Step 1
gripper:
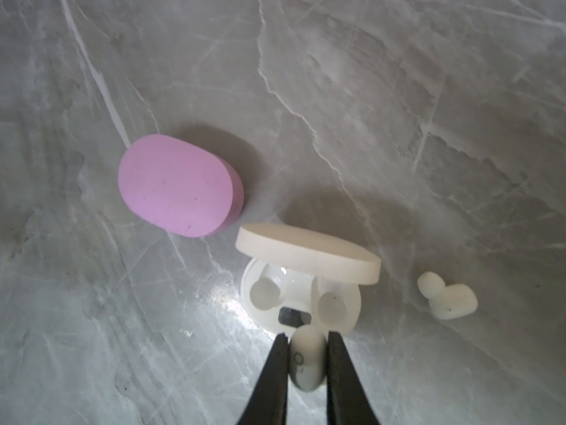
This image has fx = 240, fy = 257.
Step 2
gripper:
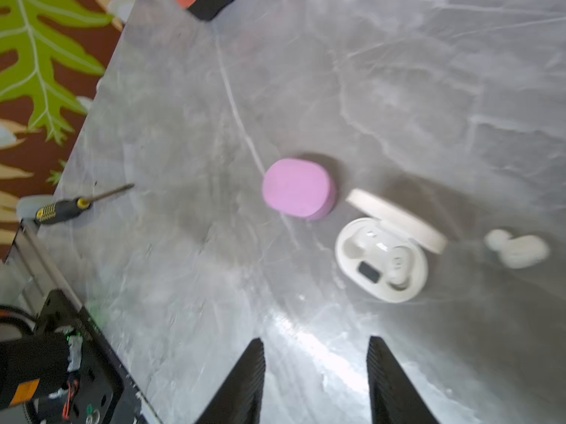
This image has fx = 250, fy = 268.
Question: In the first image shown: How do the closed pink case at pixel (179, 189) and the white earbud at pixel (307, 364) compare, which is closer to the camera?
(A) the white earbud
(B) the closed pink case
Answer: A

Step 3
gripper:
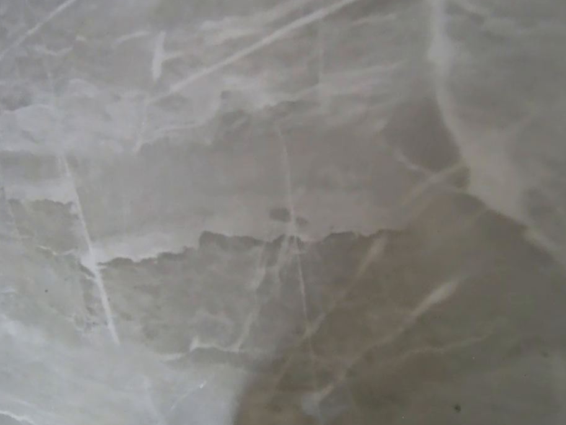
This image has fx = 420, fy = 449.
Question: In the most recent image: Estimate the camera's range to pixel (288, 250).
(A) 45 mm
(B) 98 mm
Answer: B

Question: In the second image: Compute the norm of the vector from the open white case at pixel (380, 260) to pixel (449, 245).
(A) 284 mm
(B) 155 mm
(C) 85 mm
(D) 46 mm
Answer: D

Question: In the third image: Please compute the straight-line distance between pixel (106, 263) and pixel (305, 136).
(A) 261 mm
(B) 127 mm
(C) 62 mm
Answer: C

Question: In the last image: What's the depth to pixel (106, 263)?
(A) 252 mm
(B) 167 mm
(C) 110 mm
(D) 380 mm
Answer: C

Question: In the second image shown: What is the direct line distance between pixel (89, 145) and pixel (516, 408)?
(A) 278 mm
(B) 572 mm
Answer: B

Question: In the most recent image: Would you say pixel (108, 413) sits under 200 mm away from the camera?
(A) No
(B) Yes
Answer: B

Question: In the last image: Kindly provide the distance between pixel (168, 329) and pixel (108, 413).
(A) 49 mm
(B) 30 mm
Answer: B

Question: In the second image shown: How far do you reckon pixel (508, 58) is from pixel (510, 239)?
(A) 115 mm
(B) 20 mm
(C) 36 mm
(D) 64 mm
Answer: A

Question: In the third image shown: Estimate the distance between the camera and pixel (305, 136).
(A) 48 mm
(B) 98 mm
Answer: B

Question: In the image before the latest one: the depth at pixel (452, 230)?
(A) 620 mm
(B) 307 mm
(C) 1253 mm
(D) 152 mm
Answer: D

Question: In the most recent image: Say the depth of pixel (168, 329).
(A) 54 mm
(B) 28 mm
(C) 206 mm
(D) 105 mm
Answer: D

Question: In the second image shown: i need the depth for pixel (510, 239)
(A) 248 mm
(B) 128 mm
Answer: B

